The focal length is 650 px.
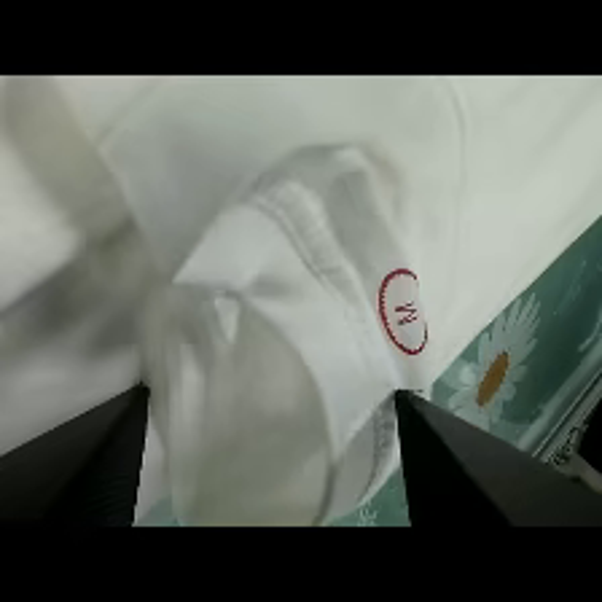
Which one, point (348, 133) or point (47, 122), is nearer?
point (47, 122)

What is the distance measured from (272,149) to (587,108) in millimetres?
231

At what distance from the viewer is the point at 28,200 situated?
14.7 centimetres

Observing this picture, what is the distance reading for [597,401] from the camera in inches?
26.05

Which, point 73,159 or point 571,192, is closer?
point 73,159

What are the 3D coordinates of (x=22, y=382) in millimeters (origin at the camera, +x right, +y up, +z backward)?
(-64, -18, -161)

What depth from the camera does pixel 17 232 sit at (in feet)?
0.485

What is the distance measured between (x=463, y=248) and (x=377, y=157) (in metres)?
0.094

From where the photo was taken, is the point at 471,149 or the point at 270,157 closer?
the point at 270,157

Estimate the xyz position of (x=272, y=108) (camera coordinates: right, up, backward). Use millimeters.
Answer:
(-2, 58, -185)

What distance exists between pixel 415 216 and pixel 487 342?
152mm

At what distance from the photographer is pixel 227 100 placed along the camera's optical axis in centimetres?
17.2

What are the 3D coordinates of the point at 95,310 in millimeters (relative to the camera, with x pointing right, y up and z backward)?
(-48, 0, -168)

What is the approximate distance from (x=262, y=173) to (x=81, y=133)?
0.196ft

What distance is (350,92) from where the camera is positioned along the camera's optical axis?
0.206m

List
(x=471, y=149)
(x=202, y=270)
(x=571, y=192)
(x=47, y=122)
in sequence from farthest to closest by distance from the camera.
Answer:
(x=571, y=192), (x=471, y=149), (x=202, y=270), (x=47, y=122)

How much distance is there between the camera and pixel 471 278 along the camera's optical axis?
0.322 meters

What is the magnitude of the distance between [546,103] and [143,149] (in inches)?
8.88

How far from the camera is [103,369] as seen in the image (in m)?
0.177

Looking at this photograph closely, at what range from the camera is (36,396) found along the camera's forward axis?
16.6 cm

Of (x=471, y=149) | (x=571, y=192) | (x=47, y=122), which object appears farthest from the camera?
(x=571, y=192)

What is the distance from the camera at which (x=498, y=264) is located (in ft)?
1.111

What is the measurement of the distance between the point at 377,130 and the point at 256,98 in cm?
6.0
